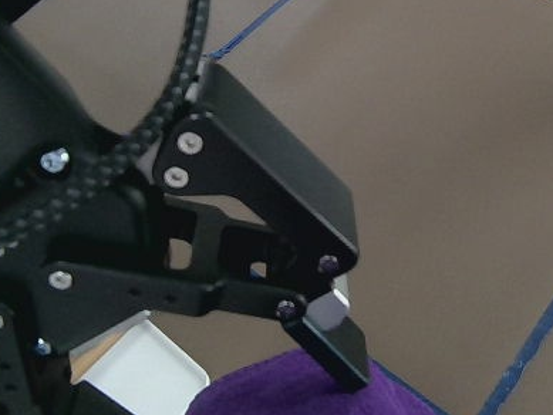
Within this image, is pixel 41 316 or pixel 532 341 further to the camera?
pixel 532 341

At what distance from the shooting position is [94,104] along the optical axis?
67.1 centimetres

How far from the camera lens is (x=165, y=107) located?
143 mm

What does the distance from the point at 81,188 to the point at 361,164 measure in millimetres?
432

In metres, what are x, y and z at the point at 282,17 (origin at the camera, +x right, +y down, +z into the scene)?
(0.006, -0.202, 0.694)

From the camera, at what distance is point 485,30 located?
626mm

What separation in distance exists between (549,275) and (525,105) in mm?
167

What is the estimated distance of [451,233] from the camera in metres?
0.508

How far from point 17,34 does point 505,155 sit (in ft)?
1.515

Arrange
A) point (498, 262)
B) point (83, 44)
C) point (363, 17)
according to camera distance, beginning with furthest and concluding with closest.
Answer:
point (83, 44), point (363, 17), point (498, 262)

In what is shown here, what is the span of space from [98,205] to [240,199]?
0.034 meters

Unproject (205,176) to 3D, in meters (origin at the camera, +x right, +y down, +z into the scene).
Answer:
(-0.017, -0.007, 0.154)

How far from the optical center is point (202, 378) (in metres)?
0.479

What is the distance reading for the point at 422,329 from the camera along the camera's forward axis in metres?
0.468

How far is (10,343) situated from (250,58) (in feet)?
1.735

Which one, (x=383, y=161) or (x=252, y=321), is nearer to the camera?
(x=252, y=321)

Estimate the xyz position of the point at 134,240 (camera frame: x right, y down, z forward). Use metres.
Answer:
(-0.035, 0.008, 0.165)

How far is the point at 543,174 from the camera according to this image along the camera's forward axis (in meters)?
0.522

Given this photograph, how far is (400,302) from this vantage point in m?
0.484

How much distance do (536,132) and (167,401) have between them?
1.201ft

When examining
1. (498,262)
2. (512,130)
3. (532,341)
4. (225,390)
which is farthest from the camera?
(512,130)

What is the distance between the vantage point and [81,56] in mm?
721

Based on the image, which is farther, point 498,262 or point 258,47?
point 258,47
